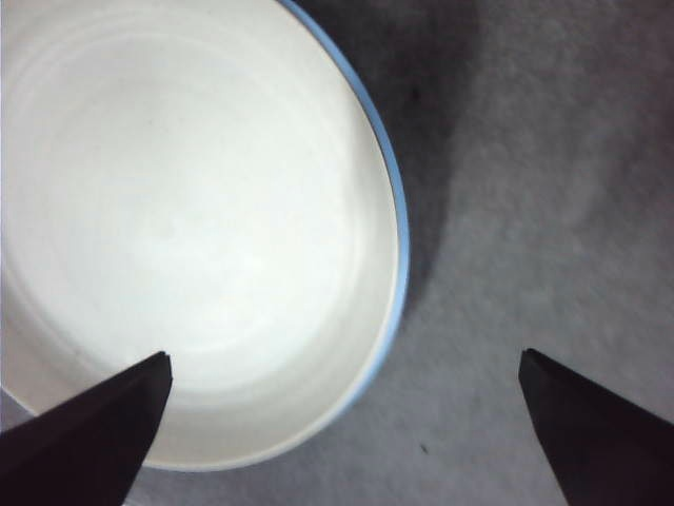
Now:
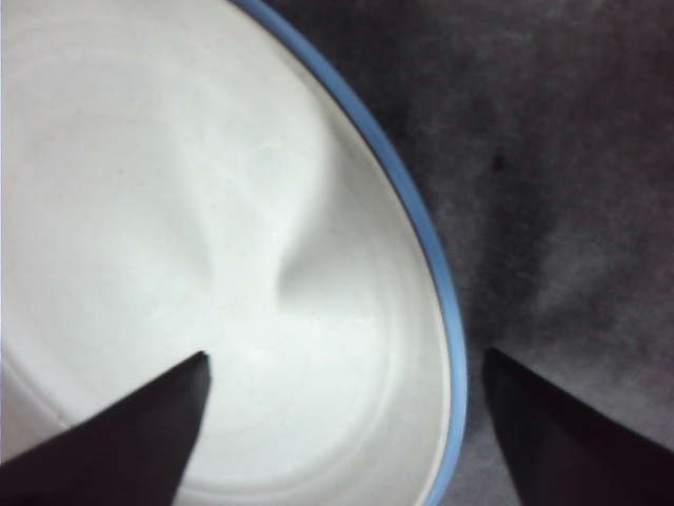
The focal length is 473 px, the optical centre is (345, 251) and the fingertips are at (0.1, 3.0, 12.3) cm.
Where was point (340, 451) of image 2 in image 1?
[321, 333]
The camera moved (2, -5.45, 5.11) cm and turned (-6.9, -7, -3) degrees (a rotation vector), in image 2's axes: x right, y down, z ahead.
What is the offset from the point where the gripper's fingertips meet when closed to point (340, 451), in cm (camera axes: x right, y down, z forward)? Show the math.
Match in image 1: (321, 333)
Lens distortion: small
Without the rotation = (321, 333) rotated by (6.9, 7, 3) degrees = (376, 275)
Disparity in y = 275 - 451 = -176 px
Pixels from centre = 275 - 251 = 24 px
Depth = (focal length * move down - pixels from centre * move ahead) / disparity = (473 * (-5.45) - 24 * 5.11) / (-176) = (-2577.85 - 122.64) / (-176) = -2700.49 / (-176) = 15.3 cm
Right of the camera = (x - centre x) * depth / focal length = (340 - 345) * 15.3 / 473 = -0.2 cm
Down from the camera = (y - centre y) * depth / focal length = (451 - 251) * 15.3 / 473 = 6.5 cm
Offset = (right, down, depth) - fingertips = (-0.2, 6.5, 15.3) - (0.1, 3.0, 12.3) = (-0.3, 3.5, 3.0) cm
Would the fingertips close on that exact spot? no
